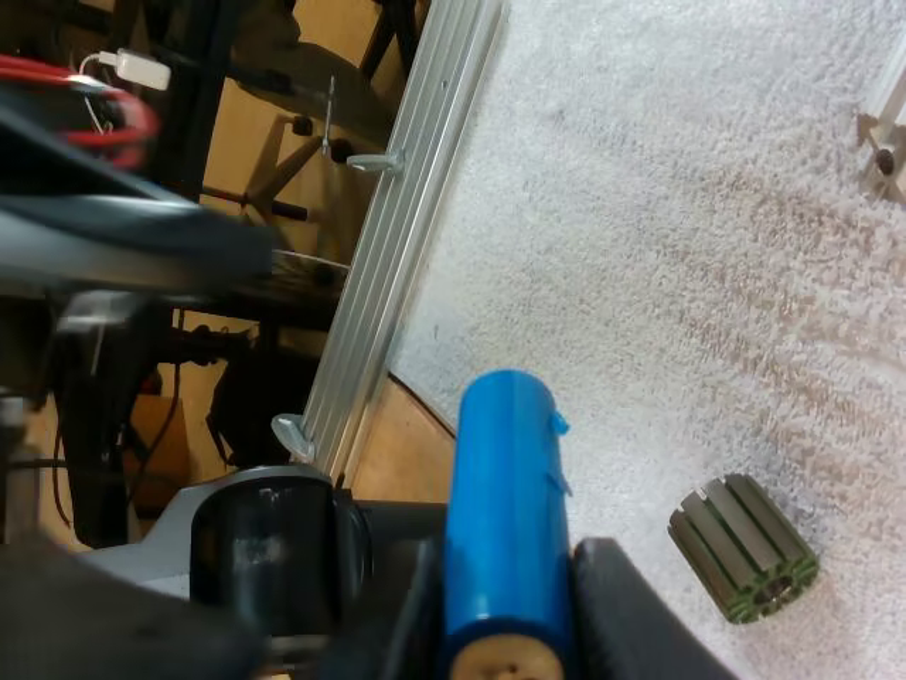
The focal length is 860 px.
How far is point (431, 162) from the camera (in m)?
0.59
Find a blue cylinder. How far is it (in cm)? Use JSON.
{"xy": [507, 539], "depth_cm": 10.4}
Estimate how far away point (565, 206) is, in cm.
48.1
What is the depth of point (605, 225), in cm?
45.0
